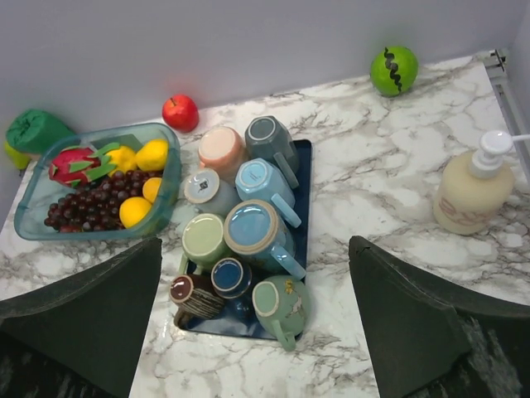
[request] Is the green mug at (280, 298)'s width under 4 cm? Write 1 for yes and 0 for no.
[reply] 0
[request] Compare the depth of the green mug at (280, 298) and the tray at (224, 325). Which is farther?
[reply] The tray
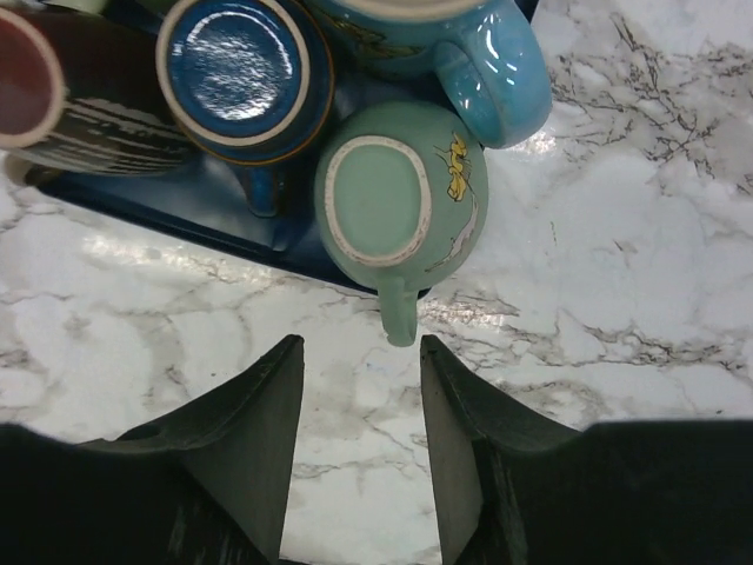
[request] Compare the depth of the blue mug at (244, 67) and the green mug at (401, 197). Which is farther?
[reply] The green mug
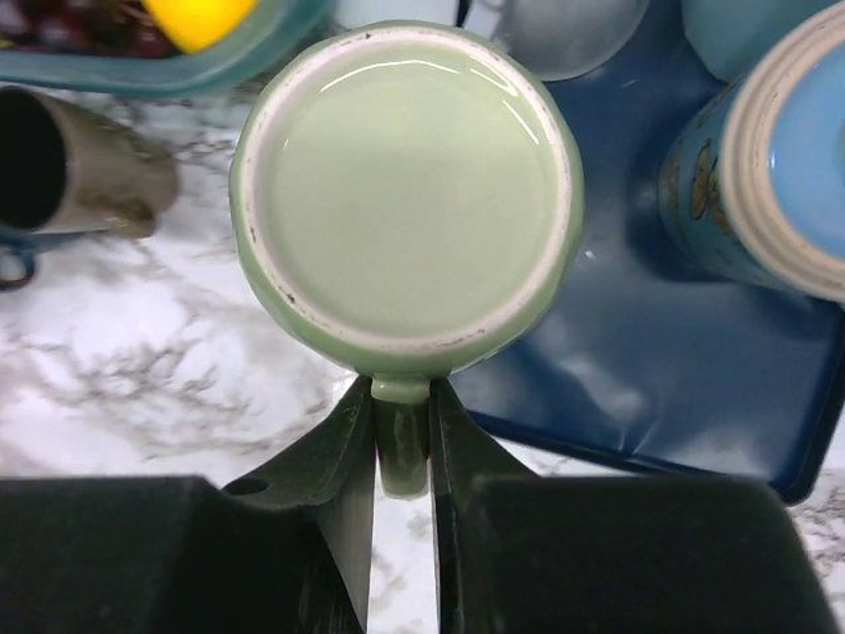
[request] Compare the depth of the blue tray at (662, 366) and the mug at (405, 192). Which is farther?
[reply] The blue tray
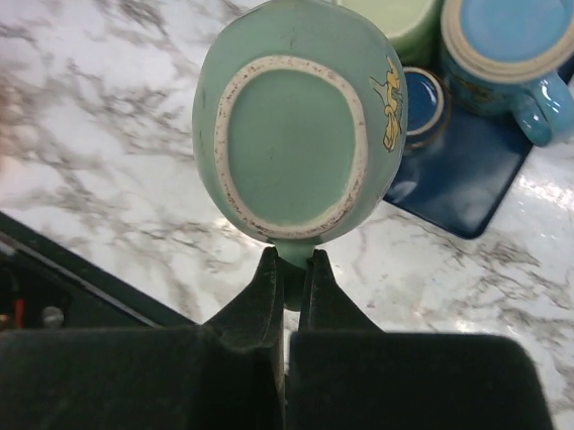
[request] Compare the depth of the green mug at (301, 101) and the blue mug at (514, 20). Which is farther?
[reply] The blue mug
